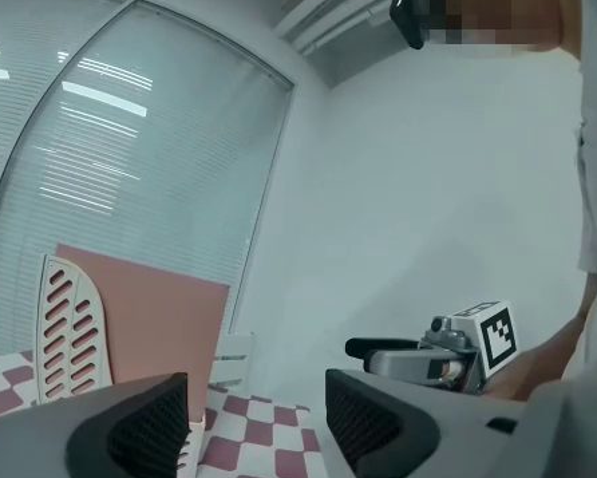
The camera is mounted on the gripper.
<question>Estimate how far the spot at pixel (135,174) lies from the spot at pixel (317,145) in the physical scene. A rough figure will do.</question>
<answer>Approx. 42 in.</answer>
<question>Estimate how far the spot at pixel (437,190) lies from the spot at pixel (355,226) in the physical scene. A rough figure will do.</question>
<answer>Approx. 14 in.</answer>
<question>Estimate how far the spot at pixel (245,446) lies from the spot at pixel (131,194) in the physical scene. A rough figure will do.</question>
<answer>Approx. 35 in.</answer>
<question>How far does the spot at pixel (355,226) lie from the point of view of this shot? A rough figure will do.</question>
<answer>Approx. 36 in.</answer>
<question>Work out how much farther the spot at pixel (135,174) lies from the camera than the spot at pixel (245,446) does. A rough figure will do.</question>
<answer>Approx. 15 in.</answer>
<question>what is distance of the spot at pixel (317,145) to the camera
A rough figure will do.</question>
<answer>Approx. 52 in.</answer>
<question>20 in: is the spot at pixel (324,360) farther than that from the camera?</question>
<answer>Yes.</answer>
<question>Tell me the distance from the camera to the spot at pixel (131,194). A rough figure will do.</question>
<answer>Approx. 25 in.</answer>
